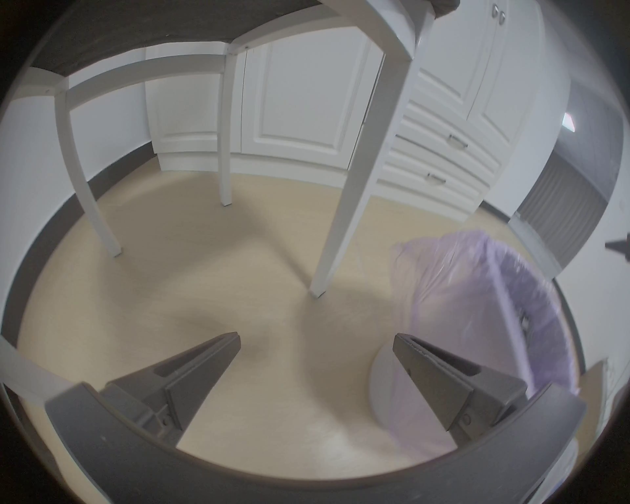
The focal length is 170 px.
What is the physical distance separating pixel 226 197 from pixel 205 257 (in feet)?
0.678

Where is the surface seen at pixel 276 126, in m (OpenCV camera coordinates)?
(-0.127, -0.421, 0.482)

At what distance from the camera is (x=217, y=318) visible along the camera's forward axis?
247 millimetres

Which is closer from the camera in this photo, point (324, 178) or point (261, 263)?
point (261, 263)

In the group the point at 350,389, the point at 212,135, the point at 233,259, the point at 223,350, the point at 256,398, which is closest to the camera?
the point at 223,350

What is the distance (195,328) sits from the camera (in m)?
0.226

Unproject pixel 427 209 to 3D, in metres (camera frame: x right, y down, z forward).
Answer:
(0.572, -0.216, 0.747)

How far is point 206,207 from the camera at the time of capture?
0.432 meters

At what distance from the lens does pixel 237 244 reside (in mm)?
363

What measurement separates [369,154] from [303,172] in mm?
540

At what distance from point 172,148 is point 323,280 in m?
0.754

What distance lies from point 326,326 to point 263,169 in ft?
1.966

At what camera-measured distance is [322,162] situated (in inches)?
23.21

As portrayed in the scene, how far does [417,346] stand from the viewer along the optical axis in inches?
2.79

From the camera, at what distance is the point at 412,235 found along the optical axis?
548mm

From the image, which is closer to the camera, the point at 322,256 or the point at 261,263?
the point at 322,256

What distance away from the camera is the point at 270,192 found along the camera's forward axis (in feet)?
1.791

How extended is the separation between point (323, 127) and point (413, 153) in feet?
1.180

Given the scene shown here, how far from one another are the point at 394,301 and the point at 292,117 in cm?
61.1

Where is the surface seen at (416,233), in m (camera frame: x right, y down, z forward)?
(0.375, -0.072, 0.564)

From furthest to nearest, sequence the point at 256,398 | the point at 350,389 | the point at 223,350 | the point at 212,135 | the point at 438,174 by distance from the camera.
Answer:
the point at 438,174 → the point at 212,135 → the point at 350,389 → the point at 256,398 → the point at 223,350

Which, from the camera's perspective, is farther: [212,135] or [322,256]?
[212,135]

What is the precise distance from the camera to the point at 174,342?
0.656ft
